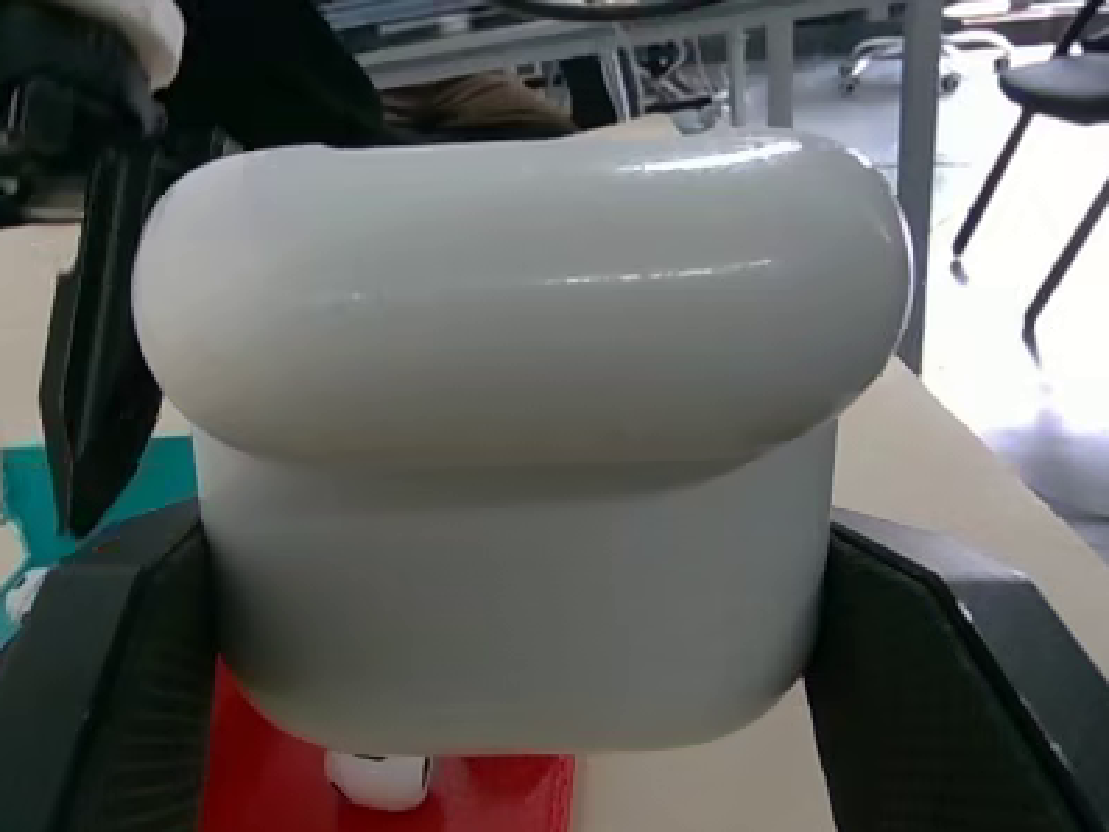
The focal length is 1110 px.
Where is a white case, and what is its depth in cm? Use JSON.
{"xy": [518, 450], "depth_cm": 7.5}
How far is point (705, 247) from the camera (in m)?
0.071
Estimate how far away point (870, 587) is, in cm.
8.2
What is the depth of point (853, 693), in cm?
8.6
